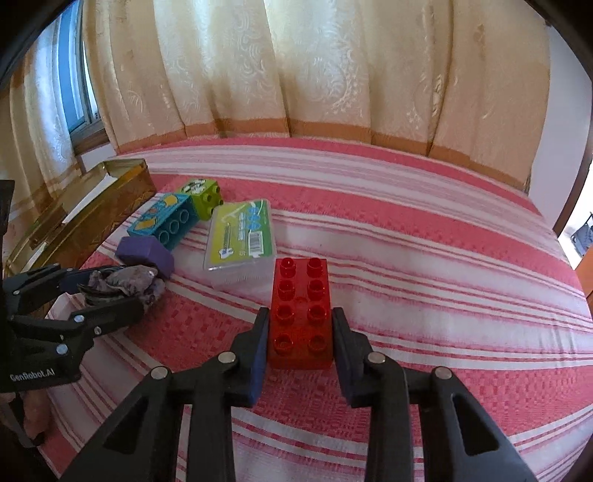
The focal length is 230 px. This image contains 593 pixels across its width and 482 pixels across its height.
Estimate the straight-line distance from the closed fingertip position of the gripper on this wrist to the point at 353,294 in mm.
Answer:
45

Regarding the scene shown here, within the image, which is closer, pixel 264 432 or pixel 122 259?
pixel 264 432

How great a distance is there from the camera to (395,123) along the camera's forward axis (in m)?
0.323

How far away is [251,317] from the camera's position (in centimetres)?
14.5

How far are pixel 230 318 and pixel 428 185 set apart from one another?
0.954ft

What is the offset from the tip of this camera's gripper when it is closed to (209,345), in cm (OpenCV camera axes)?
(-5.9, 2.1, 0.1)

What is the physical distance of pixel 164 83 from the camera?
325 millimetres

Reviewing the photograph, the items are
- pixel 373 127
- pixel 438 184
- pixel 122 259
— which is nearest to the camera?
pixel 122 259

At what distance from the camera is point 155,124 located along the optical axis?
0.415 meters

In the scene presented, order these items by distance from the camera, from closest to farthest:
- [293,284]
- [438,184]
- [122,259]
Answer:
[293,284]
[122,259]
[438,184]

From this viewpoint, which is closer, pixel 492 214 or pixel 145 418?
pixel 145 418

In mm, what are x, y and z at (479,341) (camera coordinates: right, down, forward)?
(132, 63, 120)

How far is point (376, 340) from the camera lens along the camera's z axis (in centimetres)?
13.1

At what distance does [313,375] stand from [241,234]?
108 millimetres

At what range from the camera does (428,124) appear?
300 millimetres

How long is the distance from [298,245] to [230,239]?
2.26 inches

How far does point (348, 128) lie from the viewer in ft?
1.167

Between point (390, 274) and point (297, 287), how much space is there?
8.4 centimetres

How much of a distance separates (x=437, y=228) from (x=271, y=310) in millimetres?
189

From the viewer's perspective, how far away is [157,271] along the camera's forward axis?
0.480 ft

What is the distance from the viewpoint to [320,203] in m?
0.232

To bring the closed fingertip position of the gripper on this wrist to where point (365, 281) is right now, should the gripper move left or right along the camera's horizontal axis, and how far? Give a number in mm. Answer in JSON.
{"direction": "right", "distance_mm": 48}

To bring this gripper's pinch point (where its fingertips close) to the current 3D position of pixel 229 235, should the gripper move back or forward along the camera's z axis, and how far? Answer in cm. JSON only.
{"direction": "forward", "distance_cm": 3.4}

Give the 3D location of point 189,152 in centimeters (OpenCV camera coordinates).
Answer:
(-21.5, -20.2, 37.7)

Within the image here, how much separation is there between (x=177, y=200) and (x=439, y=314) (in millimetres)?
247

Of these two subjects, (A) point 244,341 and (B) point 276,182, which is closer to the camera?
(A) point 244,341

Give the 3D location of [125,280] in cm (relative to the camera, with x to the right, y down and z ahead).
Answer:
(-11.6, 1.6, 11.8)
